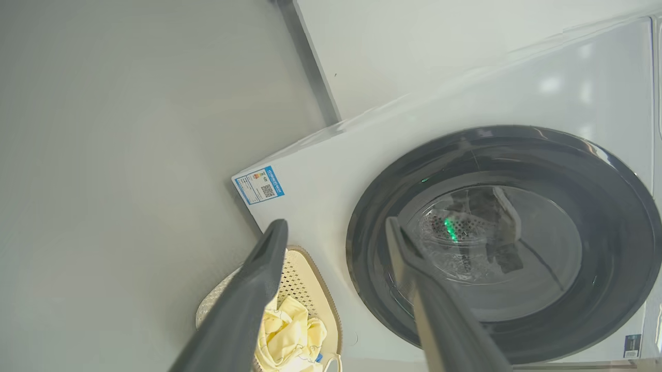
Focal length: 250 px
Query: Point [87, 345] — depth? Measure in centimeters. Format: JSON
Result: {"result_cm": 30.6}
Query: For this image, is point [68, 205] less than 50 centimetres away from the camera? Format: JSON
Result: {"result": true}
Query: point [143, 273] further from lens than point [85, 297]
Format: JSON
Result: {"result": true}
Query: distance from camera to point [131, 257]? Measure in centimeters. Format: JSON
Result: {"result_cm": 37.2}
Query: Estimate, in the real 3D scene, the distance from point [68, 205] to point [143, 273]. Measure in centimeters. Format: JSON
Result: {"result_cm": 13.9}
